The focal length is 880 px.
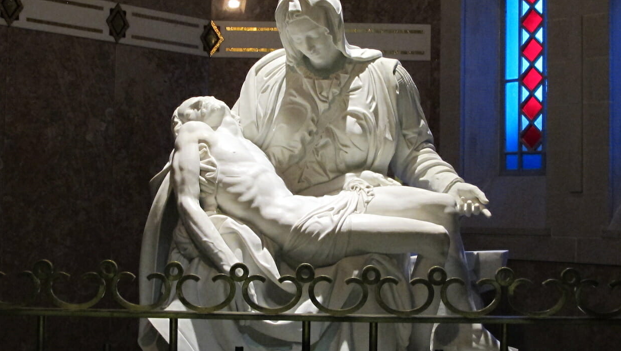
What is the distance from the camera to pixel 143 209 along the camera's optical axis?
21.2 ft

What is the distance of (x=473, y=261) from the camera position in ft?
12.0

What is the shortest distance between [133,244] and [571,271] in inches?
178

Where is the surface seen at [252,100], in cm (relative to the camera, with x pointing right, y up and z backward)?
(-26, 34, -399)

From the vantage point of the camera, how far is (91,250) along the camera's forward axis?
20.1ft

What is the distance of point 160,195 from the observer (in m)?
3.49

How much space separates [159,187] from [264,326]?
30.7 inches

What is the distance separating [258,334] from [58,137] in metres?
3.23

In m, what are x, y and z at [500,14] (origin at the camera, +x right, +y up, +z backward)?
(1.46, 1.24, -6.75)

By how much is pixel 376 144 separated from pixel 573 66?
263cm

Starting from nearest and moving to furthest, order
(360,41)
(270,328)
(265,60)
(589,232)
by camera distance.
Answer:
(270,328), (265,60), (589,232), (360,41)

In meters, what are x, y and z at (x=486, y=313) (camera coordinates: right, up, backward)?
(0.47, -0.36, -2.31)

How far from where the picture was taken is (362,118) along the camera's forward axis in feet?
12.6

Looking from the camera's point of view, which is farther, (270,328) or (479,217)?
(479,217)

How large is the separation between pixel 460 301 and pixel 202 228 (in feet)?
3.28

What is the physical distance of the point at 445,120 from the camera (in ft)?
21.8

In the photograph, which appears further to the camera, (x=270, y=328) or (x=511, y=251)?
(x=511, y=251)

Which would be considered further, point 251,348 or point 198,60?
point 198,60

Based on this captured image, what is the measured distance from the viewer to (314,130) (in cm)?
389

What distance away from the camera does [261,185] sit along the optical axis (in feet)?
11.4

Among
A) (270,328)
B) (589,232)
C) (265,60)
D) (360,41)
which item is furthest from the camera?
(360,41)

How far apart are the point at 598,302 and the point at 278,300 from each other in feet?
10.6

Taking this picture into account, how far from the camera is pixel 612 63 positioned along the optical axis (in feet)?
19.0
